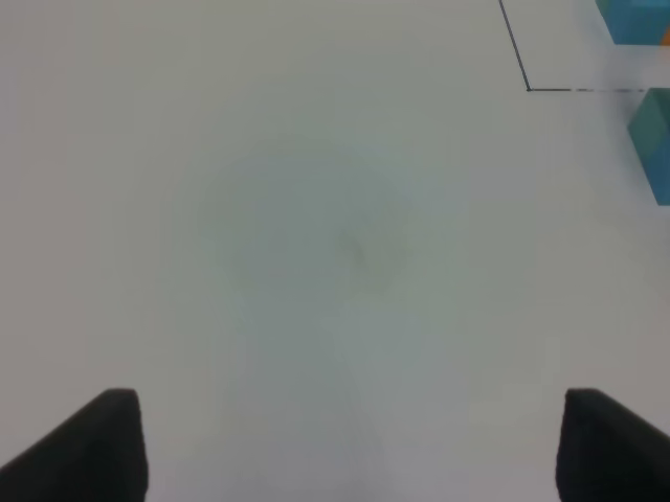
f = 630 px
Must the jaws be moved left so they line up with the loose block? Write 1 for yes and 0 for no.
0
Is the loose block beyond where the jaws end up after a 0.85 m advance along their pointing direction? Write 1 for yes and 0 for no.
0
